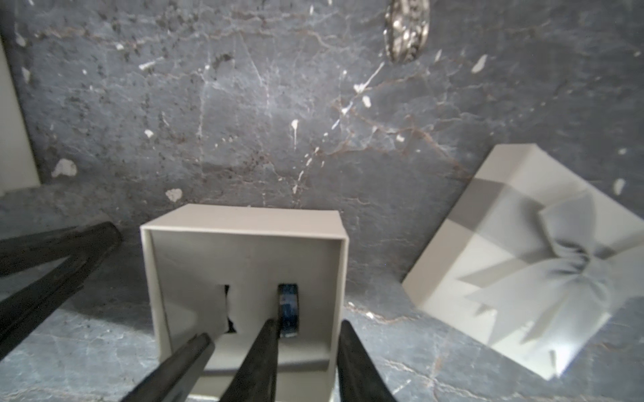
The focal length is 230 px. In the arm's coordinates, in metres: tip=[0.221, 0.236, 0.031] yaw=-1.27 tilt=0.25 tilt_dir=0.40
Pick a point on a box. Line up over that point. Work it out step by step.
Box: at (520, 173)
Going straight down, the gripper lands at: (312, 326)
Gap right in the image ≈ 0.078 m
Gap up in the image ≈ 0.062 m
Image right, in the arm's axes = (cos(yaw), sin(yaw)) = (cos(-1.27), sin(-1.27)) = (0.296, -0.955)
Image up, in the arm's axes = (-sin(yaw), cos(yaw)) = (0.955, 0.296)
Move = gap right * image right + gap up * image up = 0.078 * (0.296, -0.955) + 0.062 * (0.955, 0.296) = (0.082, -0.056) m
Goal = tip + move = (0.221, 0.236) + (0.082, -0.056) = (0.303, 0.180) m
Length of the move = sqrt(0.082^2 + (-0.056)^2) = 0.099 m
Lined up before moving (within 0.02 m)? 0.099 >= 0.02, so no
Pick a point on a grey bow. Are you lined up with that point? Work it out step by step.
Grey bow: at (560, 293)
Going straight down, the gripper lands at: (312, 326)
Gap right in the image ≈ 0.101 m
Gap up in the image ≈ 0.017 m
Image right, in the arm's axes = (cos(yaw), sin(yaw)) = (cos(-1.27), sin(-1.27)) = (0.296, -0.955)
Image up, in the arm's axes = (-sin(yaw), cos(yaw)) = (0.955, 0.296)
Move = gap right * image right + gap up * image up = 0.101 * (0.296, -0.955) + 0.017 * (0.955, 0.296) = (0.046, -0.091) m
Goal = tip + move = (0.221, 0.236) + (0.046, -0.091) = (0.267, 0.145) m
Length of the move = sqrt(0.046^2 + (-0.091)^2) = 0.102 m
Lined up (within 0.02 m)? 0.102 >= 0.02, so no
